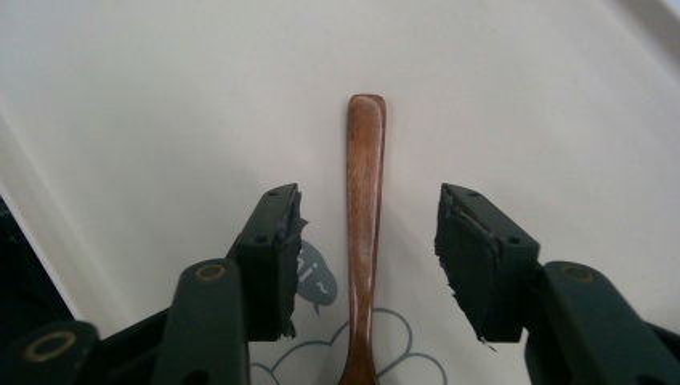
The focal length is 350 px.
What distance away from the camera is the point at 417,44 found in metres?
0.154

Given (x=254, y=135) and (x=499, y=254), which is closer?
(x=499, y=254)

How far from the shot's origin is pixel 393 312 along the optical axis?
0.145 m

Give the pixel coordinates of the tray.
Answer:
[121,97]

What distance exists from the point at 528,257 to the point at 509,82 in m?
0.106

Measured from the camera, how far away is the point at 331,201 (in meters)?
0.151

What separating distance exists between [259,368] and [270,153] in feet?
0.301

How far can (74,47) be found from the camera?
0.166 m

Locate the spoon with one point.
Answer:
[364, 210]

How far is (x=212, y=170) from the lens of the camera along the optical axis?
0.156 meters

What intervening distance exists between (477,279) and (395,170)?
0.256 feet

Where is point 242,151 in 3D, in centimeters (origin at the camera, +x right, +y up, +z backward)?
(-4.3, 1.8, -15.5)

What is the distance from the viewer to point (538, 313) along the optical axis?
6.7 centimetres

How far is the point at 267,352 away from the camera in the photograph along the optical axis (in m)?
0.147

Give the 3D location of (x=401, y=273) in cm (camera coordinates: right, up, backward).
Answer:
(2.6, -3.4, -14.6)

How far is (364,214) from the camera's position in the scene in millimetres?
146

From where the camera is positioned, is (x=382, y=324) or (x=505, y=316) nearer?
(x=505, y=316)

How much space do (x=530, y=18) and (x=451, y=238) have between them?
11.8cm
